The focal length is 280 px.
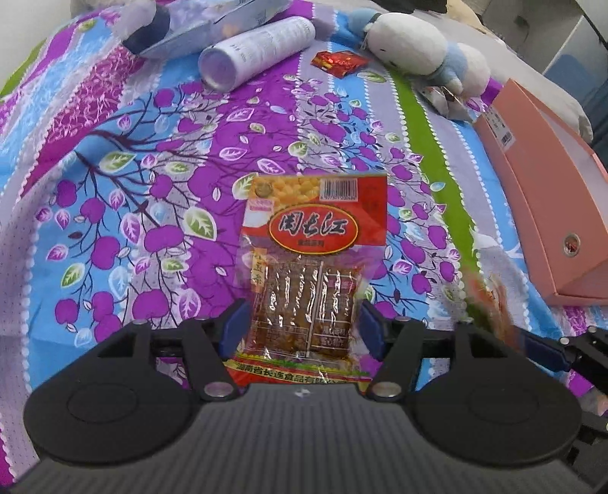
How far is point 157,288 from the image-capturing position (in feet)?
0.523

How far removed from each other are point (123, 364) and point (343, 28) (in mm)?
524

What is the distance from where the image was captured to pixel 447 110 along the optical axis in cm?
37.1

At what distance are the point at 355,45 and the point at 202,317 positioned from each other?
0.473m

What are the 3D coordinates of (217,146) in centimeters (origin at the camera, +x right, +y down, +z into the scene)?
(-7.2, -7.7, 22.2)

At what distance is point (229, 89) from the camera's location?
27.2cm

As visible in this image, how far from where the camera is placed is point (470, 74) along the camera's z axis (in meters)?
0.352

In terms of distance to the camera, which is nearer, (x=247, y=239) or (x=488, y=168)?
(x=247, y=239)

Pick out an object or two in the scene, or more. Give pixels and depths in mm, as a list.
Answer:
- red snack packet [315, 236]: 164 mm
- white-and-blue plush toy [414, 48]: 333 mm
- blue-grey bag [212, 23]: 233 mm
- white spray can [258, 48]: 265 mm
- silver wrapper [445, 100]: 362 mm
- small red foil packet [337, 63]: 338 mm

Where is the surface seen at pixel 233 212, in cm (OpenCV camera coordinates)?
(-5.0, -1.9, 20.0)

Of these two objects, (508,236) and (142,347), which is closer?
(142,347)

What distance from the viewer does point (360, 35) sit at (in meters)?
0.384

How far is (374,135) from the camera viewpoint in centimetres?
30.2

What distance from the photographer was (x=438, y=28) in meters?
0.554

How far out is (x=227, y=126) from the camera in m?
0.236

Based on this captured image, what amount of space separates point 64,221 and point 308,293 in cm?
17.5

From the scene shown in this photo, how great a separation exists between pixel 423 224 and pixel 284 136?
0.484 ft

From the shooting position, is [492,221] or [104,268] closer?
[104,268]
